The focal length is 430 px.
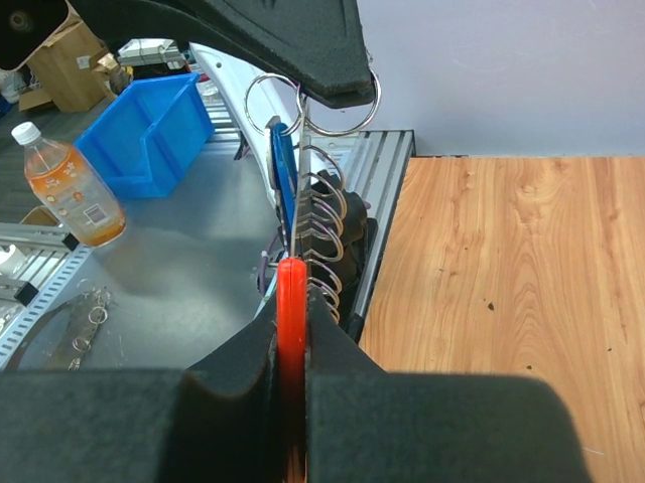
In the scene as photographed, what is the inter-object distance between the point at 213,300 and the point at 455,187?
360 millimetres

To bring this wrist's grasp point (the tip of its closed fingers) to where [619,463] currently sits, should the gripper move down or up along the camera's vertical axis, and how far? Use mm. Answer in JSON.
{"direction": "down", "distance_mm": 158}

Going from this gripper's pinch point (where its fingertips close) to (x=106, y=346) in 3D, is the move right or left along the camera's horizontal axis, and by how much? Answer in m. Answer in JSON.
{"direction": "left", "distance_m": 0.269}

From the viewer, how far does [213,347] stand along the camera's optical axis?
509mm

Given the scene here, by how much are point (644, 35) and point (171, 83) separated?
0.731 metres

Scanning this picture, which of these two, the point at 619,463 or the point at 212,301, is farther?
the point at 212,301

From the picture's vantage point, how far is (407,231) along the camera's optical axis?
565 mm

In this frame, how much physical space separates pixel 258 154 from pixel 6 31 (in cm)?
28.8

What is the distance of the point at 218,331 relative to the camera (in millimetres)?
524

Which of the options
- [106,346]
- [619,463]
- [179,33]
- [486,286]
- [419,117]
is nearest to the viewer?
[179,33]

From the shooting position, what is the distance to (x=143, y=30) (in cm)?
15.7

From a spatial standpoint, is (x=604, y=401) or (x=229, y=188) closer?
(x=604, y=401)

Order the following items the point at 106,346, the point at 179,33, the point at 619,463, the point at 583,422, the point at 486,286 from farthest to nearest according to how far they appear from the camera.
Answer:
the point at 106,346 > the point at 486,286 > the point at 583,422 > the point at 619,463 > the point at 179,33

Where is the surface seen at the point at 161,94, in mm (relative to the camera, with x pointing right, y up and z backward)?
(-309, 284, -825)

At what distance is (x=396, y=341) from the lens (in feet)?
1.517

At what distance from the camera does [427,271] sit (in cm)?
51.5

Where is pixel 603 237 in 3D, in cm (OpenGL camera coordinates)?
(31.6, 0.4, -48.9)

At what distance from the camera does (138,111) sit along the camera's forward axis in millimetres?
834

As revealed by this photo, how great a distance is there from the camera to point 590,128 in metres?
0.616

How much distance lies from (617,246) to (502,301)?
0.146m

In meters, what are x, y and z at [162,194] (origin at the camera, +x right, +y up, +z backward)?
(-0.274, 0.080, -0.738)

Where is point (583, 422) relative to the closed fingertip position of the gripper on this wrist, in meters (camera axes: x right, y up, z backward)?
(0.230, -0.136, -0.221)

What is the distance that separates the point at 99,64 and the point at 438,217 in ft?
10.970

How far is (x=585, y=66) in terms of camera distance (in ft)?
1.839

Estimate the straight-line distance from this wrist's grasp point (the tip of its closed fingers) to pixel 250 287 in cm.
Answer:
42.2

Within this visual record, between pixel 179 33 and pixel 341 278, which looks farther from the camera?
pixel 341 278

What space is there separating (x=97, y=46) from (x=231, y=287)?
3.486m
